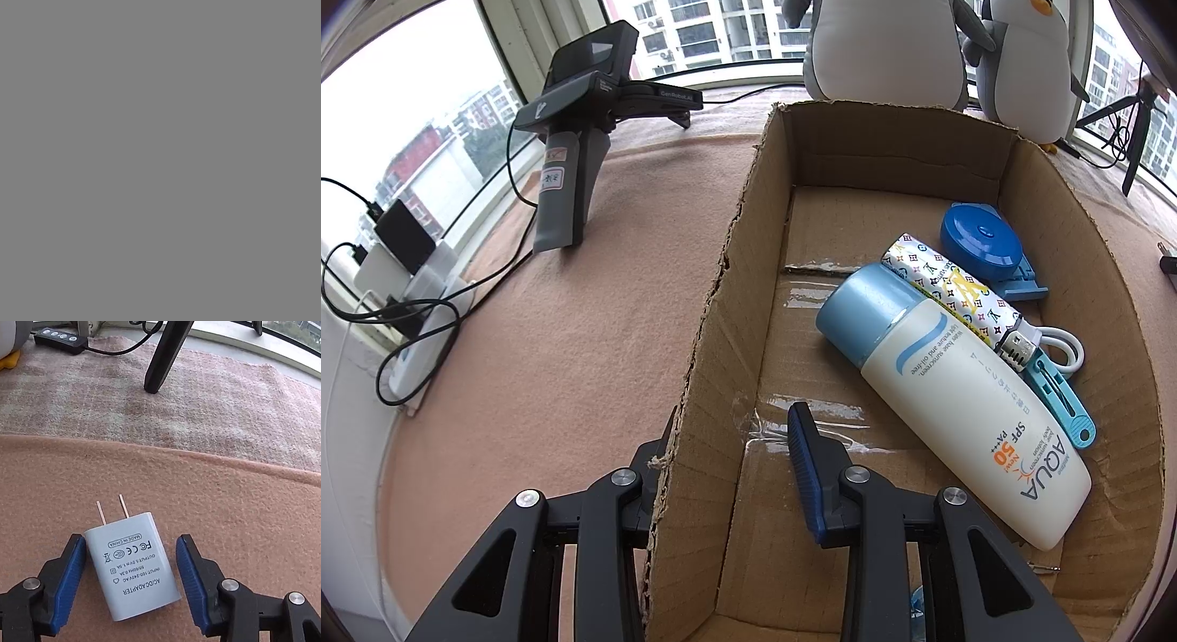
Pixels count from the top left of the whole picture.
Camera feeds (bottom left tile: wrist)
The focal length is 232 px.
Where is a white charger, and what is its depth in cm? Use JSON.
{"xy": [135, 570], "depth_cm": 10.2}
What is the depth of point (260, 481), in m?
0.15
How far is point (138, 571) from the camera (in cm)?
10.2
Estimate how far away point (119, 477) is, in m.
0.15
